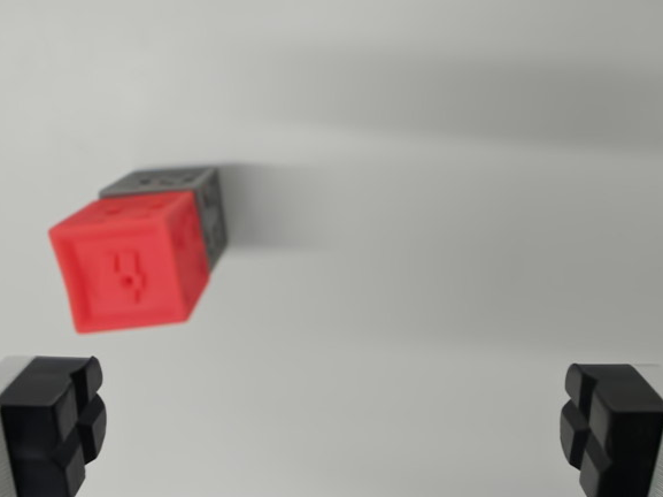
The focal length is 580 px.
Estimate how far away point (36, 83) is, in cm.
35.7
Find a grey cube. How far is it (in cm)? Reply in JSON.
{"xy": [200, 180], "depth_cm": 34.2}
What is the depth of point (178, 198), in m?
0.305
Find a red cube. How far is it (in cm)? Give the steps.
Pixel: (131, 252)
Edges: (61, 270), (205, 252)
Span in the image = sqrt((205 - 61)**2 + (270 - 252)**2) = 145 px
True span ~ 7.1 cm
Depth = focal length * true span / span in the image = 580 * 7.1 / 145 = 28.4 cm
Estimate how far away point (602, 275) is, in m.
0.387
